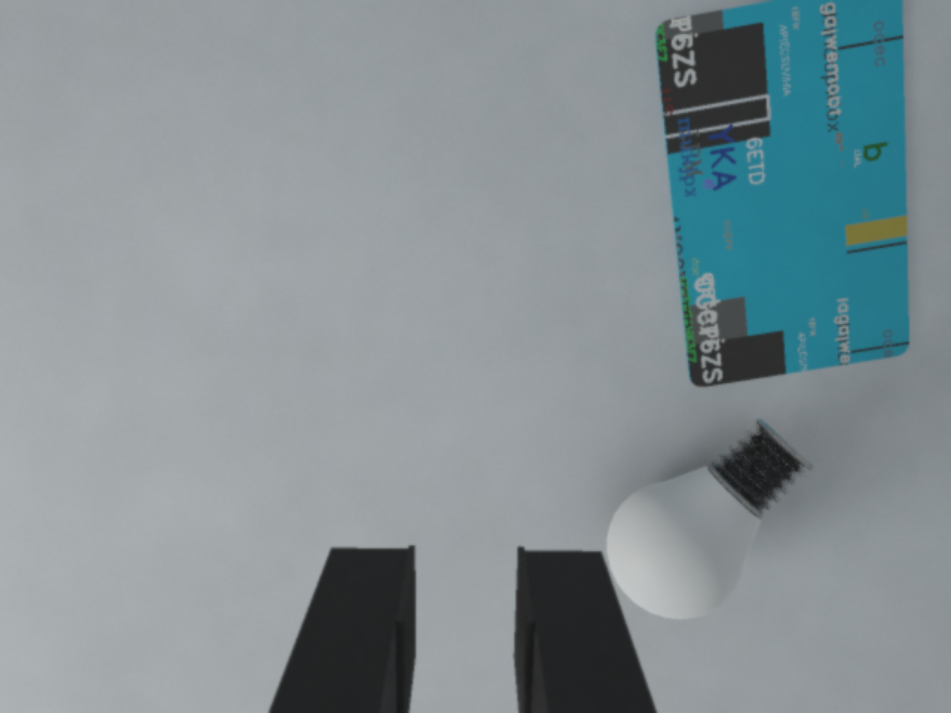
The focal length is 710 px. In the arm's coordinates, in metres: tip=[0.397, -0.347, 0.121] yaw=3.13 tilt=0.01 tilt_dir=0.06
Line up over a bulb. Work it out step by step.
Bulb: at (699, 528)
Where the gripper would land: (470, 465)
Gap right in the image: about 0.052 m
Gap up in the image: about -0.002 m
Image right, in the arm's axes = (cos(yaw), sin(yaw)) = (cos(3.13), sin(3.13)) = (-1.000, 0.012)
Image up, in the arm's axes = (-sin(yaw), cos(yaw)) = (-0.012, -1.000)
Move = gap right * image right + gap up * image up = 0.052 * (-1.000, 0.012) + (-0.002) * (-0.012, -1.000) = (-0.052, 0.003) m
New position = tip + move = (0.397, -0.347) + (-0.052, 0.003) = (0.345, -0.344) m
Length of the move = sqrt((-0.052)^2 + 0.003^2) = 0.052 m
Lined up before moving (within 0.02 m)? 0.052 >= 0.02, so no
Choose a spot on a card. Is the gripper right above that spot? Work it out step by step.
Card: at (788, 184)
Where the gripper would land: (470, 465)
Gap right in the image: about 0.073 m
Gap up in the image: about 0.072 m
Image right, in the arm's axes = (cos(yaw), sin(yaw)) = (cos(3.13), sin(3.13)) = (-1.000, 0.012)
Image up, in the arm's axes = (-sin(yaw), cos(yaw)) = (-0.012, -1.000)
Move = gap right * image right + gap up * image up = 0.073 * (-1.000, 0.012) + 0.072 * (-0.012, -1.000) = (-0.074, -0.071) m
New position = tip + move = (0.397, -0.347) + (-0.074, -0.071) = (0.323, -0.418) m
Length of the move = sqrt((-0.074)^2 + (-0.071)^2) = 0.103 m
Lined up (within 0.02 m)? 0.103 >= 0.02, so no
